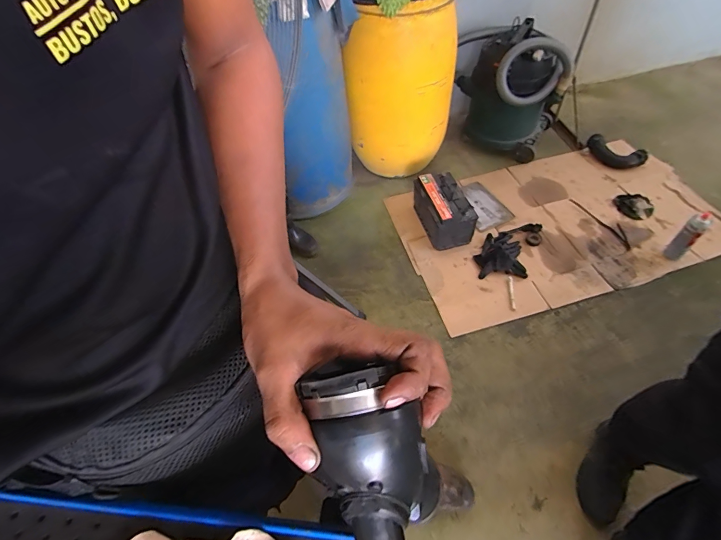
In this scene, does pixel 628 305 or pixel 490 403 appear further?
pixel 628 305

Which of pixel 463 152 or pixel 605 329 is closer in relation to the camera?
pixel 605 329

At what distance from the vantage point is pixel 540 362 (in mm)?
1316

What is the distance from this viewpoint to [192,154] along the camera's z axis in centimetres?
28.3

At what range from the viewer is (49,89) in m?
0.17

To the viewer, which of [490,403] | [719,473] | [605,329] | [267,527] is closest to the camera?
[267,527]

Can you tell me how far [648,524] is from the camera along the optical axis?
91.6 centimetres

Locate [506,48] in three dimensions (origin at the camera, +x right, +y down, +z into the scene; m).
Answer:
(0.630, -0.952, 1.620)

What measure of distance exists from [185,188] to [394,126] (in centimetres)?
149.1

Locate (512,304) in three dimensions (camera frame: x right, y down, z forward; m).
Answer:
(0.585, 0.132, 1.449)

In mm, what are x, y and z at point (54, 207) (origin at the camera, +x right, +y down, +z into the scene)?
(-152, -31, 187)

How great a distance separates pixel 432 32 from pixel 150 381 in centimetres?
146.7

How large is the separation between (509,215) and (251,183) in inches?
62.48

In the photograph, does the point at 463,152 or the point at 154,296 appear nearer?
the point at 154,296

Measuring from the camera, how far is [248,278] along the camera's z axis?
11.47 inches

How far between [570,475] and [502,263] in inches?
29.40

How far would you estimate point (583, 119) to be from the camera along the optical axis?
2.11 metres

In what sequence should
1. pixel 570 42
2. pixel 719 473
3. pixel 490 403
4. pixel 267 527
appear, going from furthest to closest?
pixel 570 42 → pixel 490 403 → pixel 719 473 → pixel 267 527

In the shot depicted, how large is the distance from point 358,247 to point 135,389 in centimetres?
145.9

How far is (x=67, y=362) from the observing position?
238mm

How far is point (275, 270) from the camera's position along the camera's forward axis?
29.5 centimetres

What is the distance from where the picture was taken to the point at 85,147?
18.8cm

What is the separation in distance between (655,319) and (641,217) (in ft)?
1.70
